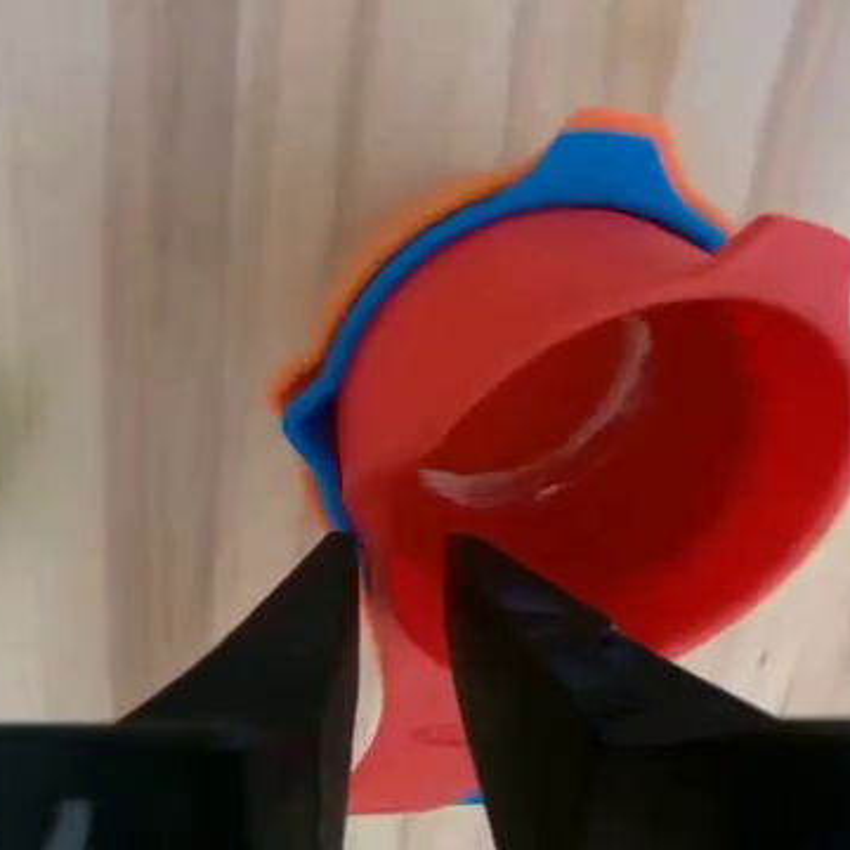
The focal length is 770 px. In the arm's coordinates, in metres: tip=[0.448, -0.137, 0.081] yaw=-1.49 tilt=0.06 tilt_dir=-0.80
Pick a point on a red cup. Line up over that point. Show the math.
Red cup: at (626, 449)
Spot straight below the gripper: (411, 560)
Error right in the picture ≈ 0.048 m
Error up in the picture ≈ 0.001 m
Picture right, in the arm's axes = (cos(yaw), sin(yaw)) = (cos(-1.49), sin(-1.49)) = (0.081, -0.997)
Picture up, in the arm's axes = (-sin(yaw), cos(yaw)) = (0.997, 0.081)
Move = error right * picture right + error up * picture up = 0.048 * (0.081, -0.997) + 0.001 * (0.997, 0.081) = (0.005, -0.048) m
New position = tip + move = (0.448, -0.137) + (0.005, -0.048) = (0.453, -0.185) m
Distance to move = sqrt(0.005^2 + (-0.048)^2) = 0.048 m
Lined up already (within 0.02 m)? 0.048 >= 0.02, so no
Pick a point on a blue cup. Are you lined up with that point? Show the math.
Blue cup: at (626, 166)
Spot straight below the gripper: (411, 560)
Error right in the picture ≈ 0.032 m
Error up in the picture ≈ 0.054 m
Picture right, in the arm's axes = (cos(yaw), sin(yaw)) = (cos(-1.49), sin(-1.49)) = (0.081, -0.997)
Picture up, in the arm's axes = (-sin(yaw), cos(yaw)) = (0.997, 0.081)
Move = error right * picture right + error up * picture up = 0.032 * (0.081, -0.997) + 0.054 * (0.997, 0.081) = (0.056, -0.028) m
New position = tip + move = (0.448, -0.137) + (0.056, -0.028) = (0.504, -0.165) m
Distance to move = sqrt(0.056^2 + (-0.028)^2) = 0.063 m
Lined up (within 0.02 m)? 0.063 >= 0.02, so no
